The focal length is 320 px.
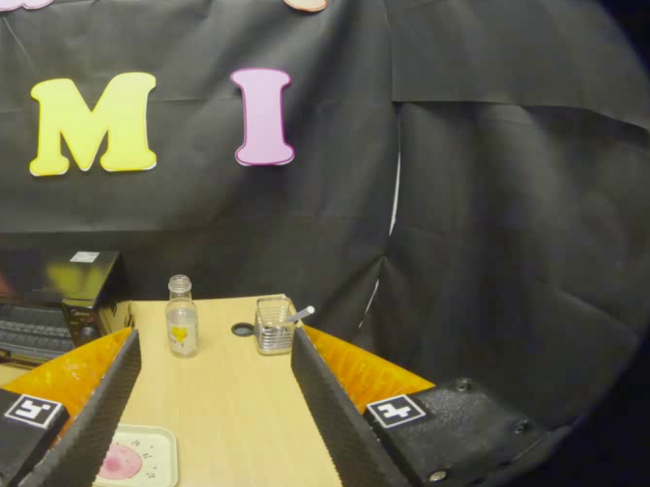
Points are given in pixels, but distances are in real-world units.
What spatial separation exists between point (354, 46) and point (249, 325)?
96.2cm

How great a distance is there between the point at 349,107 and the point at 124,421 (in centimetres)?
101.7

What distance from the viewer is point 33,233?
527mm

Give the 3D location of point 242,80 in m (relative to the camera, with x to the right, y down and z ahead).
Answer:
(-0.187, -0.490, 0.697)

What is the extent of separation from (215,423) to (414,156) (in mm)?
908

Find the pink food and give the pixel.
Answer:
[120, 461]

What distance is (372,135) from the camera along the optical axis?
0.906 metres

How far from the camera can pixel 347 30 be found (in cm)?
78.6

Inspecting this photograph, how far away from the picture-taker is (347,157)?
90.1 cm

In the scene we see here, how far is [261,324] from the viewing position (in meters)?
0.583

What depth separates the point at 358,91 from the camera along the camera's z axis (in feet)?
2.789

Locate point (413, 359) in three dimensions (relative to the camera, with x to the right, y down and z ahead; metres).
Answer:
(0.327, 0.429, 0.944)

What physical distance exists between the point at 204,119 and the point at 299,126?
0.871 ft

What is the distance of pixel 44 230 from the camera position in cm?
55.1

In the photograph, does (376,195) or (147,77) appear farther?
(376,195)

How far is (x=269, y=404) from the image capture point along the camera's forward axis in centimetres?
46.3
